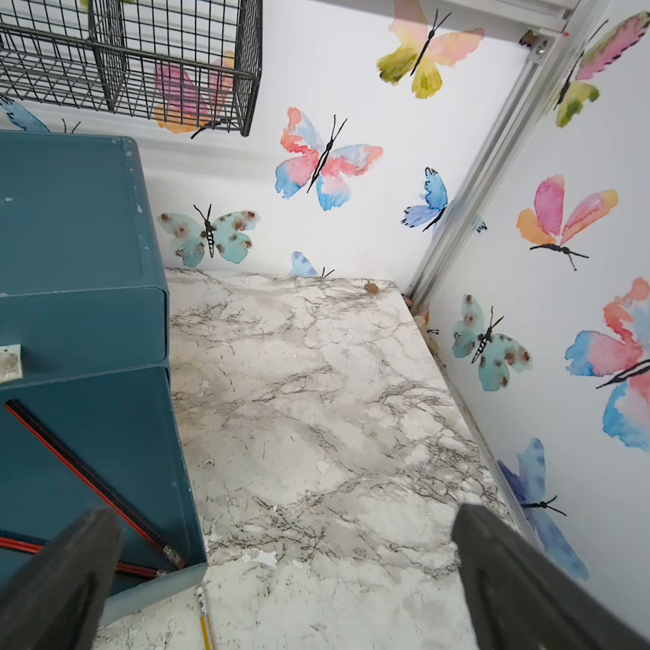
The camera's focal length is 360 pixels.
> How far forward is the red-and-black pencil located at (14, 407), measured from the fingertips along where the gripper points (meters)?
About 0.17 m.
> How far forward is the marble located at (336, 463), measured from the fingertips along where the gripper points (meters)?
About 0.24 m.
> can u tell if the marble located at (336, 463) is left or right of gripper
Right.
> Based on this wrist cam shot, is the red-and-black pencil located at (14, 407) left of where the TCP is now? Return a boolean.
True
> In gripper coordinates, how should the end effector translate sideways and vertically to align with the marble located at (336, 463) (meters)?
0.07 m right, 0.23 m down.
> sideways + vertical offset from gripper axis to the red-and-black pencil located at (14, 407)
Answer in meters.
0.21 m left, 0.10 m down.
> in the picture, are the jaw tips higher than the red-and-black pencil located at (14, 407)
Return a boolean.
False.
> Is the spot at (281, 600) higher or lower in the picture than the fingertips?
Lower.
